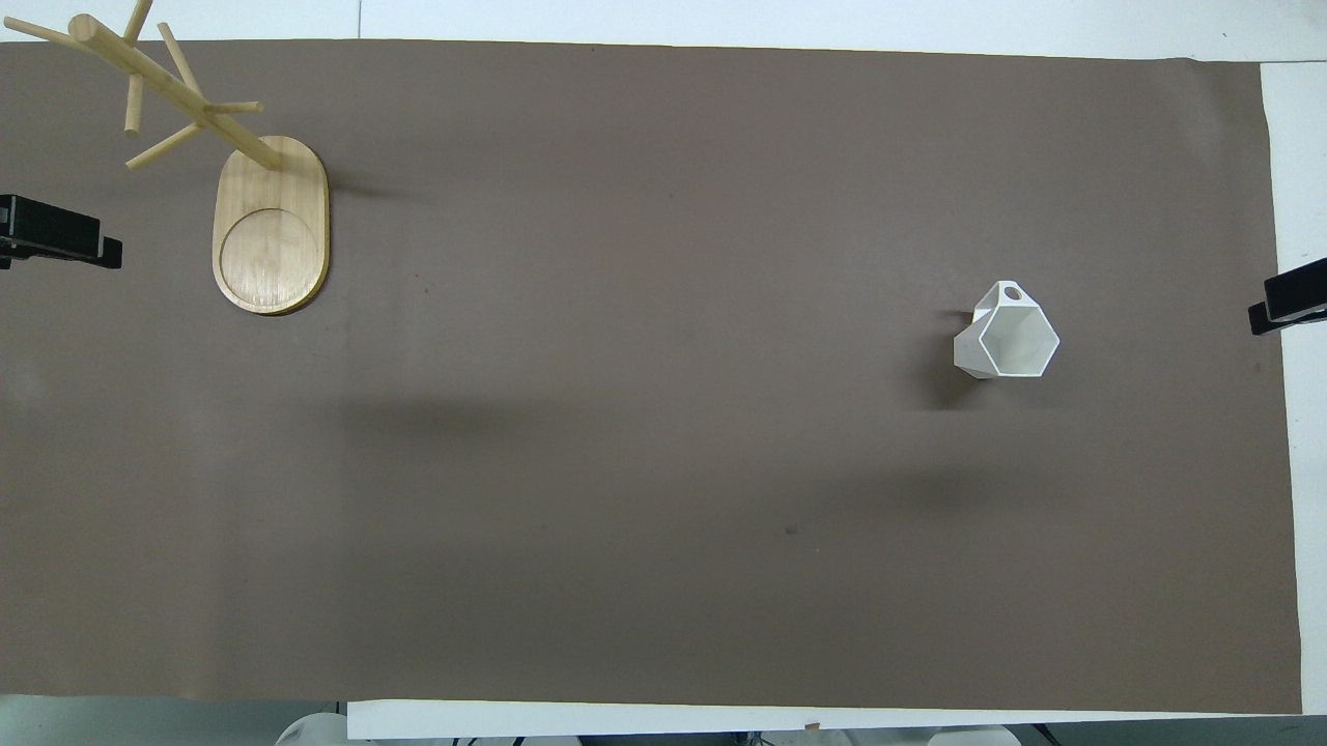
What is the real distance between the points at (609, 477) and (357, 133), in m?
0.527
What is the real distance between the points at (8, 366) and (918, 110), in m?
1.149
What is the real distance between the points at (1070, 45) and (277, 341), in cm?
104.7
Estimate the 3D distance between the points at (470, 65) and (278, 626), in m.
0.710
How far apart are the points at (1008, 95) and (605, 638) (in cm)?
82.7
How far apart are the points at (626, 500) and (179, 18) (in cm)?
82.5
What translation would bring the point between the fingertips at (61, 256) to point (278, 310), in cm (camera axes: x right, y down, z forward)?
-0.5, 1.3, 30.9
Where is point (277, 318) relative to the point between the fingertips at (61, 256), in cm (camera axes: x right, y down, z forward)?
-0.8, 2.3, 31.3
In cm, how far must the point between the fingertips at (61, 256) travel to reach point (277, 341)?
31.5
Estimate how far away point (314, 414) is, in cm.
84.1
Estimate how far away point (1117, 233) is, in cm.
87.3
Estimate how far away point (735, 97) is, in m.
0.880
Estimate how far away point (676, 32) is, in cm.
88.8
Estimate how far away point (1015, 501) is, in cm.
84.3
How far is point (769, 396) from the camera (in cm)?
85.1
